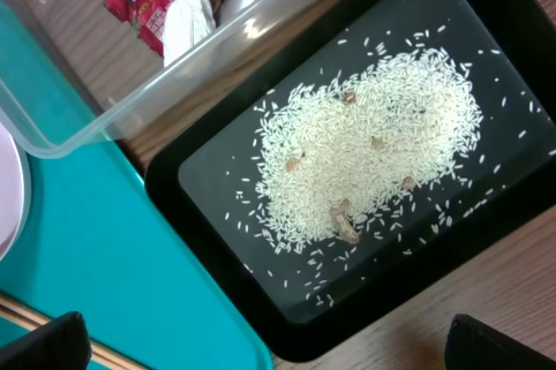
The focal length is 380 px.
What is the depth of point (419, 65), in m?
0.271
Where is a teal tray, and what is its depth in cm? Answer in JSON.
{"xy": [100, 262], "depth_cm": 32.3}
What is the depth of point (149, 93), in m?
0.205
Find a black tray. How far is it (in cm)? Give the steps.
Location: (495, 21)
Opposite edges: (210, 272), (553, 29)
Size in the image = √((553 − 210)² + (272 − 29)²) = 420 px
Real size ≈ 27.7 cm
Depth = focal length × real size / size in the image = 380 × 27.7 / 420 = 25.1 cm
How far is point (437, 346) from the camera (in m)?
0.306
